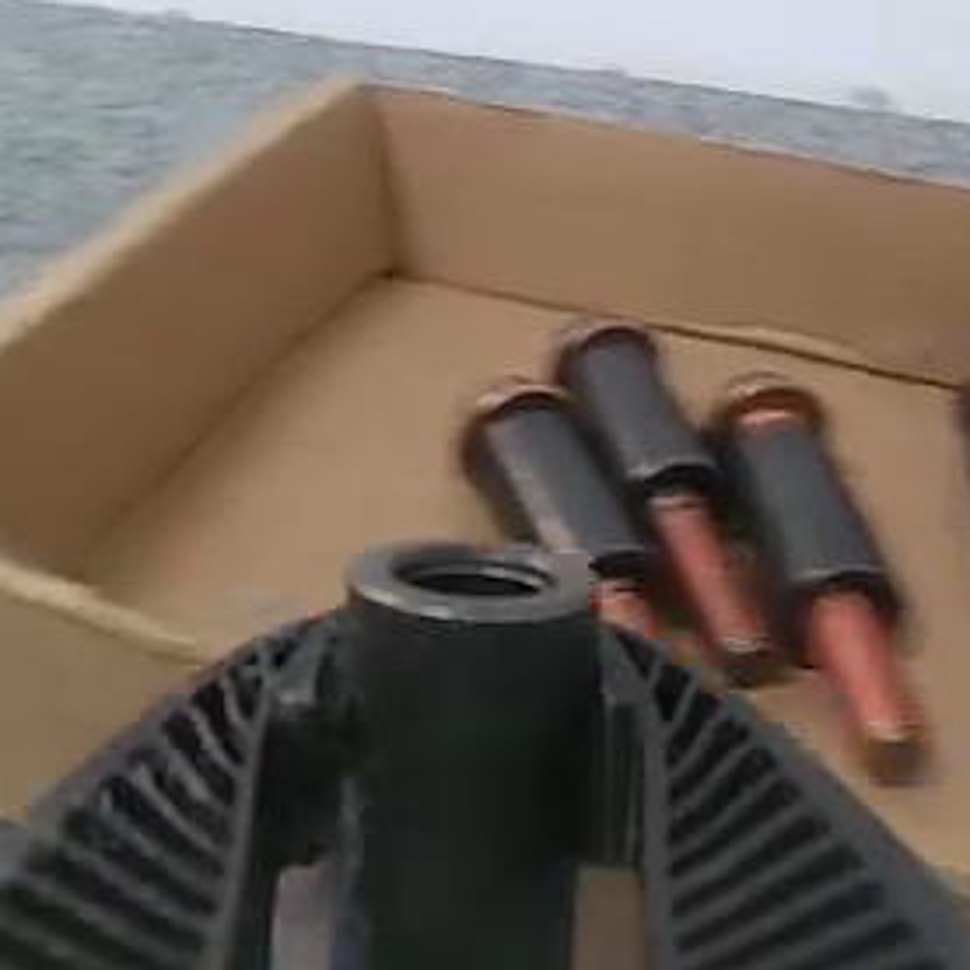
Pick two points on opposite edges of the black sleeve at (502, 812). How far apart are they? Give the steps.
Actual span ≈ 2.0 cm
Edges: (327, 812), (600, 812)
Span in the image = 600 − 327 = 273 px
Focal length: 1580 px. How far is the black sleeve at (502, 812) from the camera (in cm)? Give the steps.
Depth = focal length × actual span ÷ span in the image = 1580 × 2.0 ÷ 273 = 11.6 cm
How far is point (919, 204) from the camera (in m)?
0.270
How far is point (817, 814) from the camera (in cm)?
9.7
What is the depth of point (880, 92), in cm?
42.4
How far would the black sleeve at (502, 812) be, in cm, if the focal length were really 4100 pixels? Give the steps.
Depth = focal length × actual span ÷ span in the image = 4100 × 2.0 ÷ 273 = 30.0 cm
